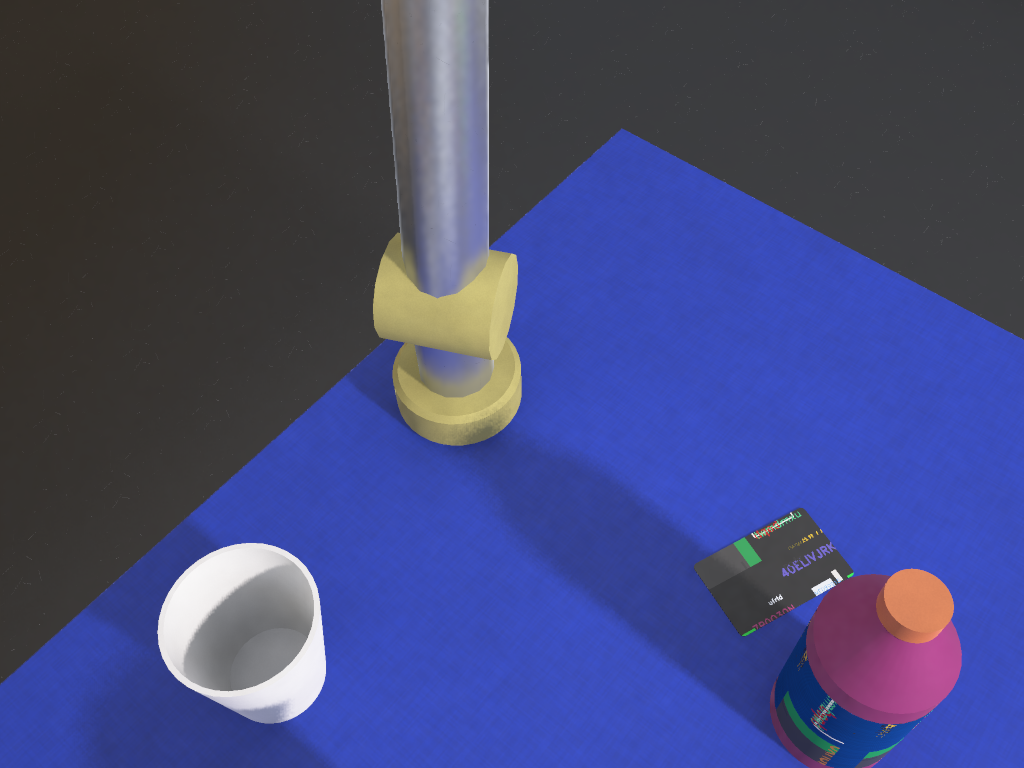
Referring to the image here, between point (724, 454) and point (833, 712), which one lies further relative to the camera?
point (724, 454)

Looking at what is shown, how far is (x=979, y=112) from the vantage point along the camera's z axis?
208.7 centimetres

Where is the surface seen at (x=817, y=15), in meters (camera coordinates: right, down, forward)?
(0.685, -0.826, 2.280)

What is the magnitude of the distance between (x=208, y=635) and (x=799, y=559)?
0.361 meters

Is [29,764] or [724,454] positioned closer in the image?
[29,764]

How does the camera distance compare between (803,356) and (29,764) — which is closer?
(29,764)

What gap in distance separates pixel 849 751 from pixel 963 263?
1.538 m

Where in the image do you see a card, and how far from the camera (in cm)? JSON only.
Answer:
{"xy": [772, 571], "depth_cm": 63.7}

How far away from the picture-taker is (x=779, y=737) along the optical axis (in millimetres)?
580

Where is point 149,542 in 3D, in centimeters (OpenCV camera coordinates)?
(-56.5, 24.7, 158.5)

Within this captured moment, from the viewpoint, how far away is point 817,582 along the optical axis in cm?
63.3

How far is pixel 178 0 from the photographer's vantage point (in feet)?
7.794

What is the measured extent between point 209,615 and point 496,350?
228 mm

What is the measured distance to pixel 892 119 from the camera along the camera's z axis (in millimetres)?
2082

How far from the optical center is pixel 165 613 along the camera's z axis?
53.8cm

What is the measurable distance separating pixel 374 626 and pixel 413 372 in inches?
6.71

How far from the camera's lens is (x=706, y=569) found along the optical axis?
639 mm

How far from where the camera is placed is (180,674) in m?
0.519
